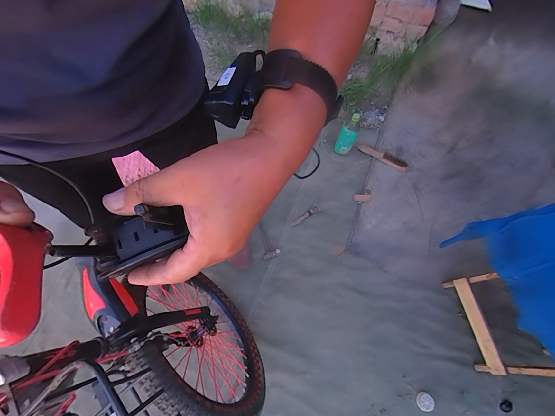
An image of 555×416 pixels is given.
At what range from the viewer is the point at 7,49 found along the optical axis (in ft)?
0.55

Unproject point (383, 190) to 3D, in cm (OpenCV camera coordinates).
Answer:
(48.0, -8.1, 116.8)

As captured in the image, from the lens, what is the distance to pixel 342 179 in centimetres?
120.0

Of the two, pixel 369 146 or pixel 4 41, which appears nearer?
pixel 4 41

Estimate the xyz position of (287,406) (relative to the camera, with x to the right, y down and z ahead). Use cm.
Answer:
(3.2, 63.3, 81.4)

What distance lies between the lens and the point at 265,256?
1028mm

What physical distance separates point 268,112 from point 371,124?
1312 millimetres

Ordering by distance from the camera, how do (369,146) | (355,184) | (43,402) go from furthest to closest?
(369,146), (355,184), (43,402)

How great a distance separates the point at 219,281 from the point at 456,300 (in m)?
0.87

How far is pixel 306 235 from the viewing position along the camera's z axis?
3.511 feet

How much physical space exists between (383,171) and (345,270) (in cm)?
51.9

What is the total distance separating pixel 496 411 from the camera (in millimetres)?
783

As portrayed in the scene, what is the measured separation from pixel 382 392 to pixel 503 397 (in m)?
0.37

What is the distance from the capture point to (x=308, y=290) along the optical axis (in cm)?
96.8

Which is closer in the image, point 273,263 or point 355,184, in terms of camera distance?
point 273,263

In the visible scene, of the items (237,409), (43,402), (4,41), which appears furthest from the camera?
(237,409)

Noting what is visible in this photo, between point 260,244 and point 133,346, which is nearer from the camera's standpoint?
point 133,346

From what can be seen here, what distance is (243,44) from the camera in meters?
1.62

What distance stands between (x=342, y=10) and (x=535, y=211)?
66.0 cm

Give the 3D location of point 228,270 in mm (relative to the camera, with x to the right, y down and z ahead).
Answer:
(-195, 249, 1023)

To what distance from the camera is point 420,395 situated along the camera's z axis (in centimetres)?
81.2

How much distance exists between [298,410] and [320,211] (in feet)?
2.31

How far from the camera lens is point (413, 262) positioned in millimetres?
1000
